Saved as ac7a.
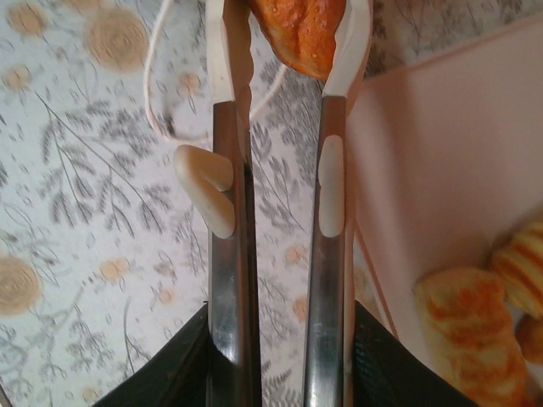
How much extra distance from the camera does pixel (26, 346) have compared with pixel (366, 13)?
About 12.3 cm

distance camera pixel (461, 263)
About 27.5 cm

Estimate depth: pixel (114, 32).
About 21.6 cm

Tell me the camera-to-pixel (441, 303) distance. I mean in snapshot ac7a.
About 23.8 cm

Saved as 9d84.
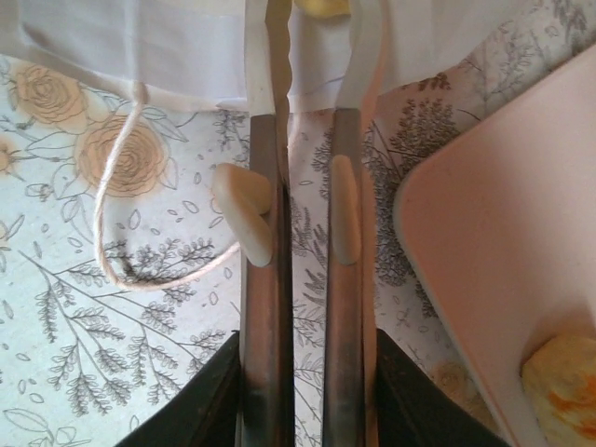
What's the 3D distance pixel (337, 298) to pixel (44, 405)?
About 17.4 cm

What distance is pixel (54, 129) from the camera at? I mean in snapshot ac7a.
About 21.5 cm

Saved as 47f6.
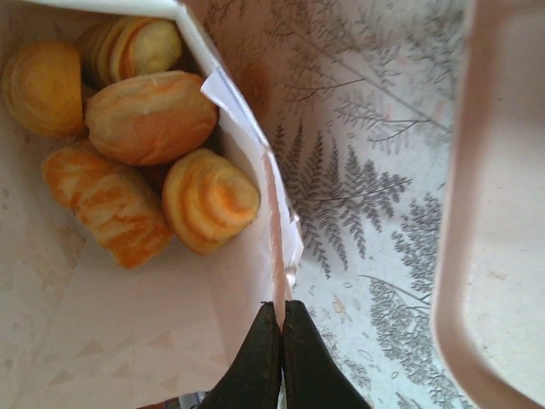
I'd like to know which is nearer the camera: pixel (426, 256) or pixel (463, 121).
Pixel (463, 121)

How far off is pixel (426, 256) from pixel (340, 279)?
About 6.4 cm

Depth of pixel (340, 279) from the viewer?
About 20.4 cm

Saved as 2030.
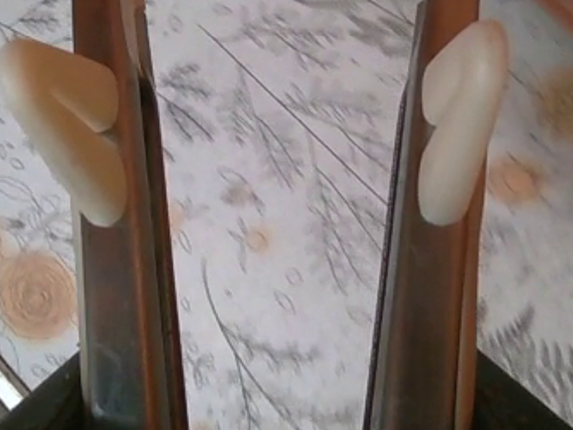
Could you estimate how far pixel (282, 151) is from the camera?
About 27.8 cm

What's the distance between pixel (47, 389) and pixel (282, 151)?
About 20.3 cm

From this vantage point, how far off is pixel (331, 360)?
About 28.7 cm

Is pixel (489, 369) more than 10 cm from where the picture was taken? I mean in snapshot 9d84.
Yes

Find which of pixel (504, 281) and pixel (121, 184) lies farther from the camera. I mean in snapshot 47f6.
Pixel (121, 184)

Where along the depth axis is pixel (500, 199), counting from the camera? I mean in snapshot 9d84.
About 23.6 cm

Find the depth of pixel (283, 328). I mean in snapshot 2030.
About 28.7 cm

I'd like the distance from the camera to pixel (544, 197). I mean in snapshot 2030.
About 27.1 cm

